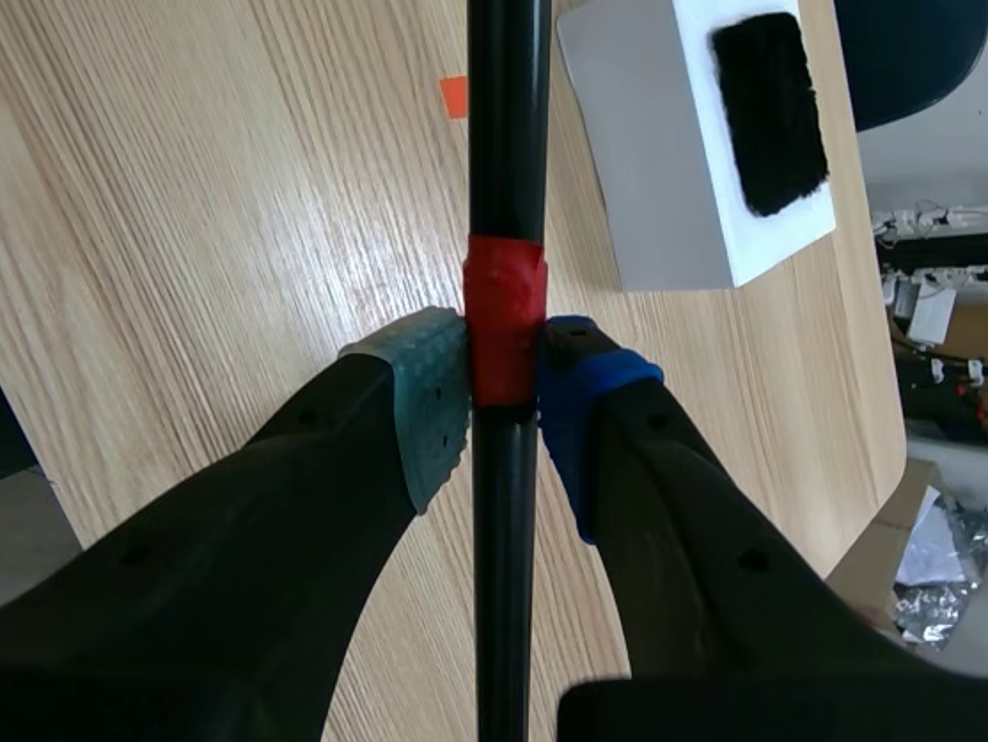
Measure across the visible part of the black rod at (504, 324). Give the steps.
Real size ≈ 1.3 cm
Endpoints: (466, 324), (539, 325)
Size in pixels = √((539 - 466)² + (325 - 324)²) = 73 px
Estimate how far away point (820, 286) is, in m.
0.562
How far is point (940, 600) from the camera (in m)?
2.014
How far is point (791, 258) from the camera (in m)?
0.534
